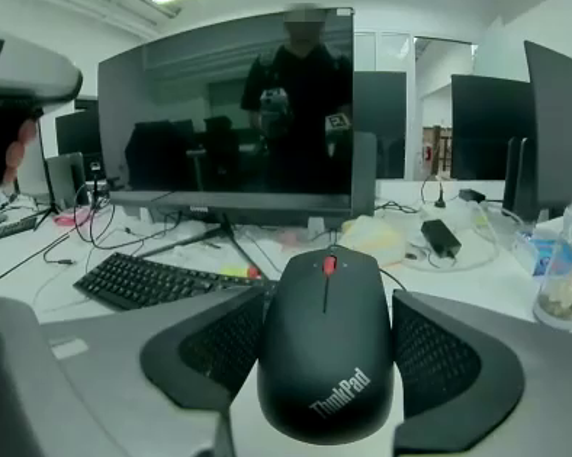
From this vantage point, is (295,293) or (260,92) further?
(260,92)

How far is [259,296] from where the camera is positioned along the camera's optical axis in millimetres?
94

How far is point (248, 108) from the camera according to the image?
0.343m

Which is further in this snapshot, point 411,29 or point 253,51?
point 411,29

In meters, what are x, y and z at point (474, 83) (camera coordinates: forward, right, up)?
(0.442, 0.603, 0.461)

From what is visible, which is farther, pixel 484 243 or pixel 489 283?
pixel 484 243

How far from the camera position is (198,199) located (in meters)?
0.446

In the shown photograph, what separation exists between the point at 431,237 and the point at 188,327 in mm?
473

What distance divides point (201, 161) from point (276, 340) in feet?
1.314

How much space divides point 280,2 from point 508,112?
3.072 m

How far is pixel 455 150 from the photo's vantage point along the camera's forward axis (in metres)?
0.548

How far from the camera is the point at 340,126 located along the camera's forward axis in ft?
1.055

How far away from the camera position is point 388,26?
5.791 feet

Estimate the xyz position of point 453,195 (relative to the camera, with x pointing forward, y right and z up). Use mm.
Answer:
(626, 590, 99)

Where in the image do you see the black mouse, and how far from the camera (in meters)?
(327, 351), 0.072 meters

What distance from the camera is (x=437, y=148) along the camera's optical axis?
238.5 centimetres

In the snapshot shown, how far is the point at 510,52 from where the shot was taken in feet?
3.430

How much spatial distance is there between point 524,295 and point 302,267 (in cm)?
41.6
